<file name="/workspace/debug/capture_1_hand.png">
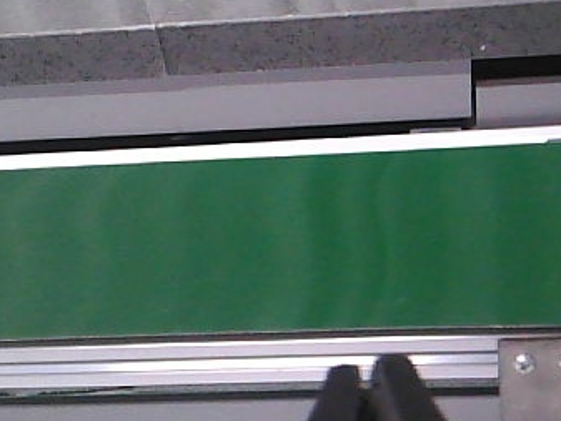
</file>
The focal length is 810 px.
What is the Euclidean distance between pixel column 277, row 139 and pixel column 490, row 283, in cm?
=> around 34 cm
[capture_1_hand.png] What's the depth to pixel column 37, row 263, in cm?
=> around 37 cm
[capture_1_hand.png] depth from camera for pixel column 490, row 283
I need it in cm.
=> around 30 cm
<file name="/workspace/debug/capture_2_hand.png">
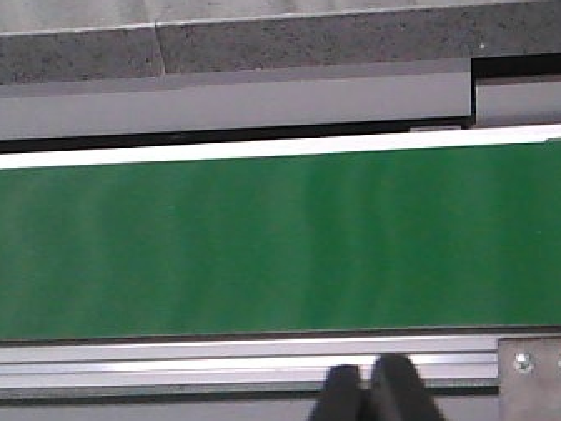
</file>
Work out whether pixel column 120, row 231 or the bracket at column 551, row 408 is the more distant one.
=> pixel column 120, row 231
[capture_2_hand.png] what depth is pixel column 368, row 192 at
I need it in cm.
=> around 38 cm
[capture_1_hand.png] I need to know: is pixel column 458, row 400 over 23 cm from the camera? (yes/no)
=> yes
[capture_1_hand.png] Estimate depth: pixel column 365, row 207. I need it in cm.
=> around 37 cm
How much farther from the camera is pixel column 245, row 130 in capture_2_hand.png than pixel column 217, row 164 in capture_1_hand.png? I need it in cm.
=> 19 cm
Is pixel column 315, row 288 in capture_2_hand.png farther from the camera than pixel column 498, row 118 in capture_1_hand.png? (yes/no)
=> no
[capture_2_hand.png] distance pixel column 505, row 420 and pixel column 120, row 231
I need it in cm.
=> around 19 cm
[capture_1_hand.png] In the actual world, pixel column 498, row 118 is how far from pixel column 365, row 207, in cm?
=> around 25 cm
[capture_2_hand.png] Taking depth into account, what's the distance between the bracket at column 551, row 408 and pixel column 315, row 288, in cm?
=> around 10 cm
